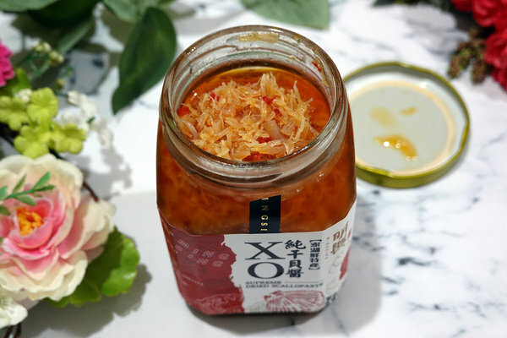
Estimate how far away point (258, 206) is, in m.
0.302
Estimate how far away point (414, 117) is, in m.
0.407
